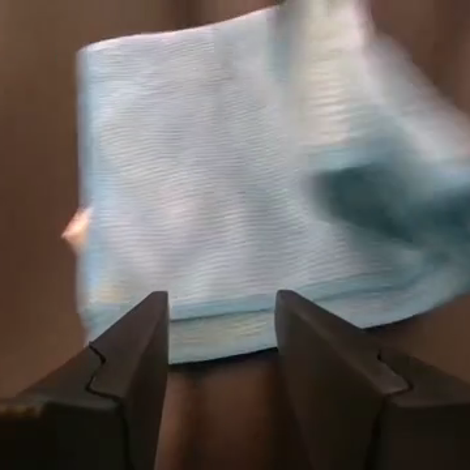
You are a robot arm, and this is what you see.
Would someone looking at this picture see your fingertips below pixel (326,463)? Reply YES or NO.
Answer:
NO
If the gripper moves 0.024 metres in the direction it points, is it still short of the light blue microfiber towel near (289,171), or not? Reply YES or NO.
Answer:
YES
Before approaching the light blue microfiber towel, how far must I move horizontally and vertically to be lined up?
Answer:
0.027 metres to the right and 0.026 metres up
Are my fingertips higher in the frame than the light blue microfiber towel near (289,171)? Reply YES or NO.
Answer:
NO
